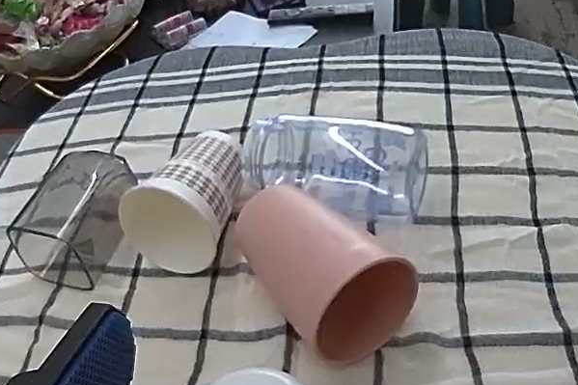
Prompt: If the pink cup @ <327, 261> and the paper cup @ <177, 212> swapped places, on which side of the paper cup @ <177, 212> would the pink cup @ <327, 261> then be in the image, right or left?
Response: Left

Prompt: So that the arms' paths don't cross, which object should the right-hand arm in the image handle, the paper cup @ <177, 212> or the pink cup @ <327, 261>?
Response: The pink cup

